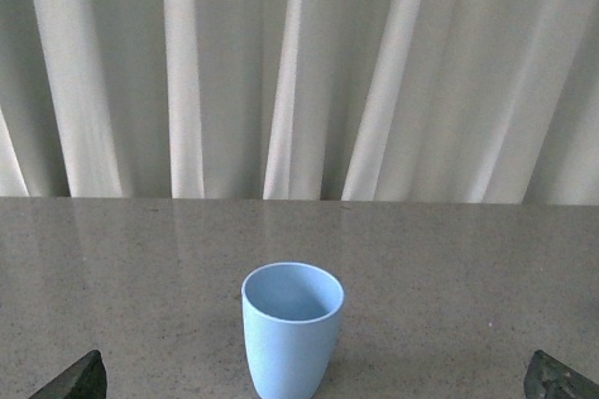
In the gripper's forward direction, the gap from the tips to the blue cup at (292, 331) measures 0.207m.
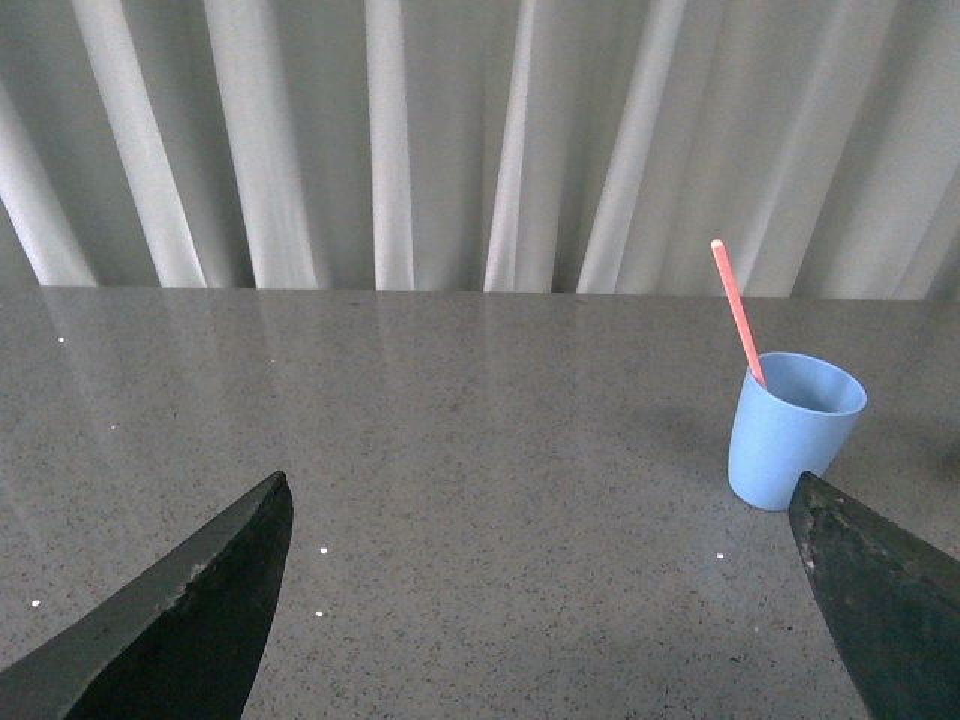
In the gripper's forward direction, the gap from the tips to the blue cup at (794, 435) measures 0.241m.
